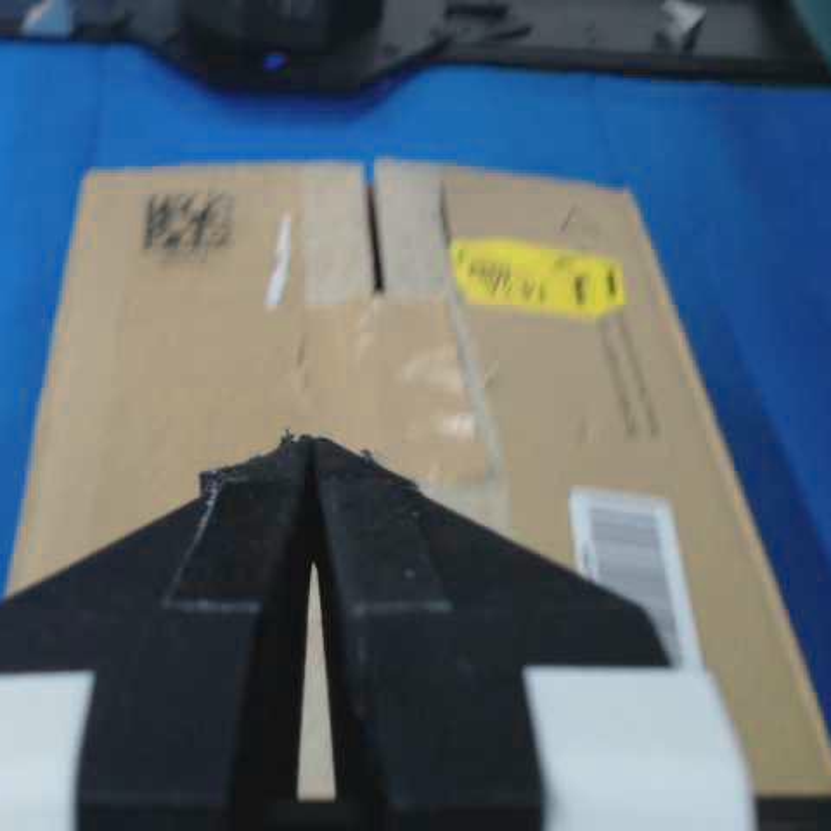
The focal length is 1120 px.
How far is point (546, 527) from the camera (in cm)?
31.3
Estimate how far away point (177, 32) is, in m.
0.679
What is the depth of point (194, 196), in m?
0.404
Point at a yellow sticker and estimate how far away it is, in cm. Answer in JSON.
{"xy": [497, 272], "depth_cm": 38.6}
